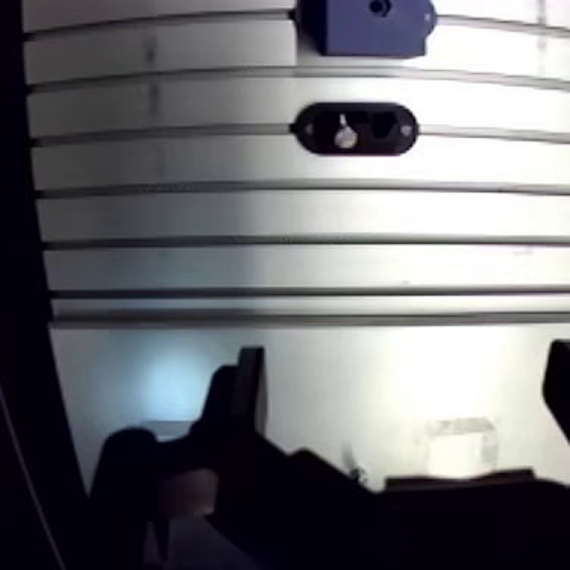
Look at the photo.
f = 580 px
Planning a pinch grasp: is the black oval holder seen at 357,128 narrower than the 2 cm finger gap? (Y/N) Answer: N
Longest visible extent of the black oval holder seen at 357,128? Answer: 10.9 cm
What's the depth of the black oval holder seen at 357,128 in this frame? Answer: 47.3 cm
